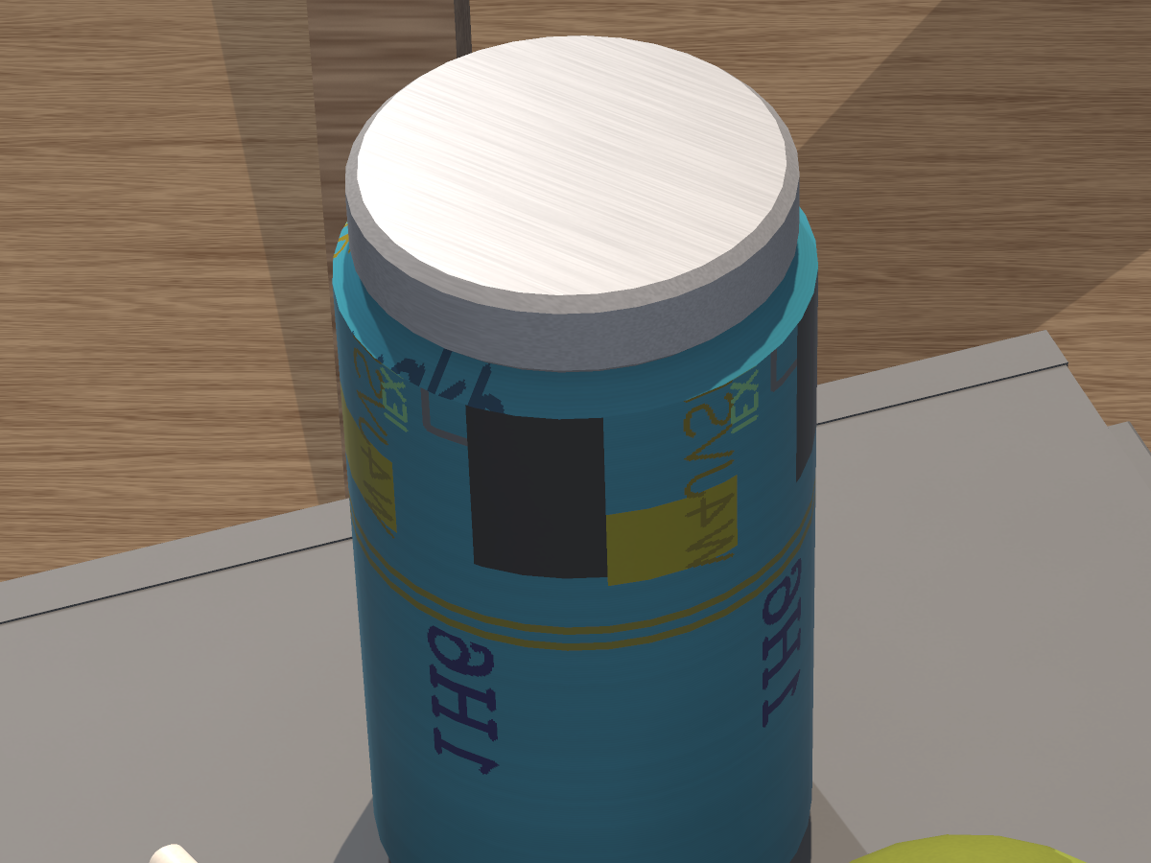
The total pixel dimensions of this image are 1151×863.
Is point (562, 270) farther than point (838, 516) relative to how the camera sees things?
No

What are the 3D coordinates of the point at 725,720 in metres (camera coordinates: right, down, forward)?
(0.024, 0.047, 0.729)

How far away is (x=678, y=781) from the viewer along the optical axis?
0.732 metres

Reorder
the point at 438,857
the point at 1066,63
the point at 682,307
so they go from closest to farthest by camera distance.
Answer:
the point at 682,307 < the point at 438,857 < the point at 1066,63

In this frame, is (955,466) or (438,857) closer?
(438,857)

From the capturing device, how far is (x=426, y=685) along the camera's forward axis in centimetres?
72.7

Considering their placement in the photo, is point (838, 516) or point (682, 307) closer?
point (682, 307)

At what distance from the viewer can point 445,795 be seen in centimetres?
74.1

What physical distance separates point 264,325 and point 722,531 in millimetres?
2298

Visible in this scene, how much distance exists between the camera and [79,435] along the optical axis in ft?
9.532

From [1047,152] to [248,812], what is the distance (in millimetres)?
2366

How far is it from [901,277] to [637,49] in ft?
7.555

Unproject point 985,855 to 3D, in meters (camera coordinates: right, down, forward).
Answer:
(0.063, 0.065, 0.684)

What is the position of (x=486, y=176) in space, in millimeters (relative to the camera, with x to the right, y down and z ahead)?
(-14, -39, 691)

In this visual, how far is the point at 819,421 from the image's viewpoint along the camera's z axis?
86.6 centimetres

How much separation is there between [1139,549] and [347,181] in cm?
21.0

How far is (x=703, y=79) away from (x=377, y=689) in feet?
0.388

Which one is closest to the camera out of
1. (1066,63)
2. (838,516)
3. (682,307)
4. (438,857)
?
(682,307)

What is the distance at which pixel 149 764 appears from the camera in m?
0.800

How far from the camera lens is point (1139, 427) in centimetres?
288.5

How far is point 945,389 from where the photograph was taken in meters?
0.873

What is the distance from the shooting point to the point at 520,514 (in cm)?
69.1

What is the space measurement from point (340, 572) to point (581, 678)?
13.3cm
